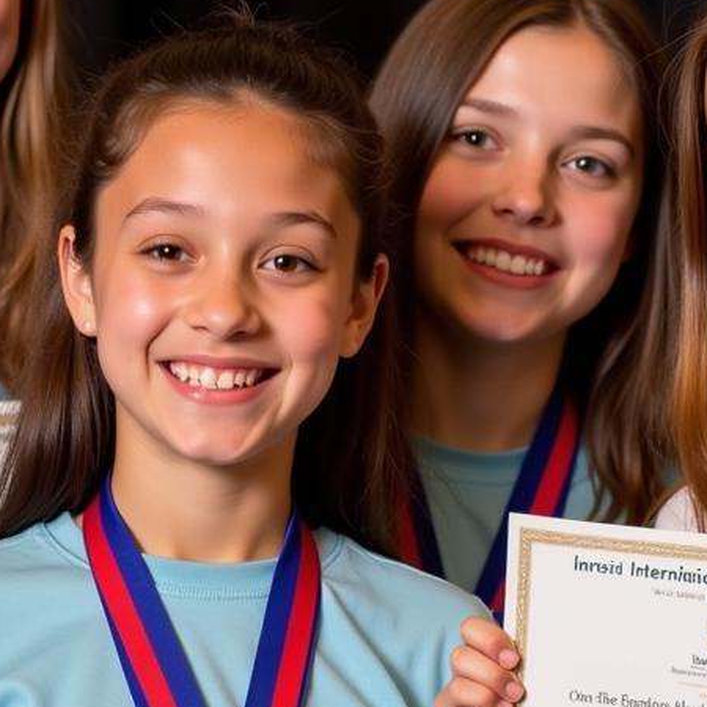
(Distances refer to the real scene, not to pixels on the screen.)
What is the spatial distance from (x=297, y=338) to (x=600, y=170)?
0.87 m

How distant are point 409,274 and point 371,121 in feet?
1.50

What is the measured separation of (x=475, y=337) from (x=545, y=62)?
0.41m

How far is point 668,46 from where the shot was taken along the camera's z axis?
11.1 ft

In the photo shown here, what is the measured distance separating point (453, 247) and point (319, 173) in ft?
2.01

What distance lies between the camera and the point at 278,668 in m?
2.39

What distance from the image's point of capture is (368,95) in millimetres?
3330

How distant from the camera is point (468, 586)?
3.01 metres

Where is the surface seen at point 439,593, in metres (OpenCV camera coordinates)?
(0.10, 0.29, 2.56)

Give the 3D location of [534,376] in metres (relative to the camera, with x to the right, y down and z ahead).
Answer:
(0.27, 0.03, 3.21)

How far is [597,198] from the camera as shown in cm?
312

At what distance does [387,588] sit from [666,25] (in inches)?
60.7

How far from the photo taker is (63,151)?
3.14 metres

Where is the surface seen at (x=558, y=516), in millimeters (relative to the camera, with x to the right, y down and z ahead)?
(295, 235, 3067)

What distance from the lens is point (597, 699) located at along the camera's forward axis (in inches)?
95.5

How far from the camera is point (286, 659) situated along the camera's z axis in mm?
2401

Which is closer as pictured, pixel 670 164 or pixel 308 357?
pixel 308 357

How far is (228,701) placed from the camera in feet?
7.80

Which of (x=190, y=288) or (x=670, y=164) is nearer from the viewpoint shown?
(x=190, y=288)

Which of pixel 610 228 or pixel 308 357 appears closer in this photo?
pixel 308 357

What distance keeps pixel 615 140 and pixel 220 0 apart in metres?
0.92
